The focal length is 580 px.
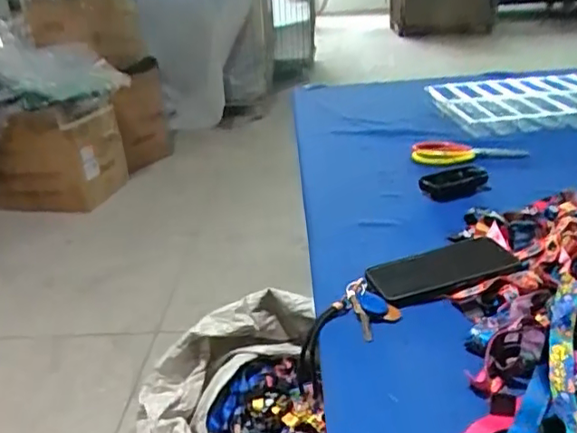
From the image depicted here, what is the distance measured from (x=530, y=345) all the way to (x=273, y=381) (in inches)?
27.26

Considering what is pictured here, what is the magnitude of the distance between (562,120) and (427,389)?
0.893m

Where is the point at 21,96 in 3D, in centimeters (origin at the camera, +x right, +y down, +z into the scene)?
(-117.9, -52.9, 258.1)

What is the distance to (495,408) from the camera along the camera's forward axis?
48.3 cm

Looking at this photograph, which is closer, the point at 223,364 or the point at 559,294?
the point at 559,294

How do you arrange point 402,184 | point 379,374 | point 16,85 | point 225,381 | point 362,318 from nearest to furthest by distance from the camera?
point 379,374 → point 362,318 → point 402,184 → point 225,381 → point 16,85

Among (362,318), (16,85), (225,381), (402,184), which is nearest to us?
(362,318)

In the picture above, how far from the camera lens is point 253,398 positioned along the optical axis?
108.5 centimetres

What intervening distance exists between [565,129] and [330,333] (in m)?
0.859

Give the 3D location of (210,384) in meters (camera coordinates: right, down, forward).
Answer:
(-0.154, 0.333, 1.158)

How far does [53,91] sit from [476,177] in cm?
203.6

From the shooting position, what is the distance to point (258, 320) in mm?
1173

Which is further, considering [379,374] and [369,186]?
[369,186]

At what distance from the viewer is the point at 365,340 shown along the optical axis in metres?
0.581

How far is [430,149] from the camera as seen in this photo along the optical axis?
1.089m

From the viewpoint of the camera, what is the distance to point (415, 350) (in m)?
0.555

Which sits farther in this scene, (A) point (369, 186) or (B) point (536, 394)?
(A) point (369, 186)

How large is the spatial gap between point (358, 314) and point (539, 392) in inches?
7.54

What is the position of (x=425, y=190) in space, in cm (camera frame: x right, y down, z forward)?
(21.3, -4.0, 91.0)

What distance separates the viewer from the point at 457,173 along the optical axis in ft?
3.064

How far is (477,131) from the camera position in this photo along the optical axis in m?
1.195

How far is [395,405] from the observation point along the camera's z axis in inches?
19.55

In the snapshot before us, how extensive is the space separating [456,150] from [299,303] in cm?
41.8
